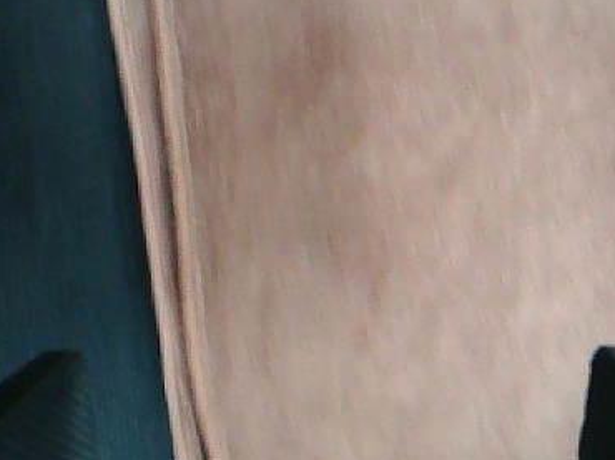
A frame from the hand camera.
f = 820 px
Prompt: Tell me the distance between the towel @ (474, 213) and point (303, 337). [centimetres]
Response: 6.0

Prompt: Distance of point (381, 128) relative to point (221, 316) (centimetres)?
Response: 6.1

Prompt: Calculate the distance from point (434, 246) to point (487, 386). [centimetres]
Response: 4.5

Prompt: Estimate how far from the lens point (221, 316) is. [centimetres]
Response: 18.6

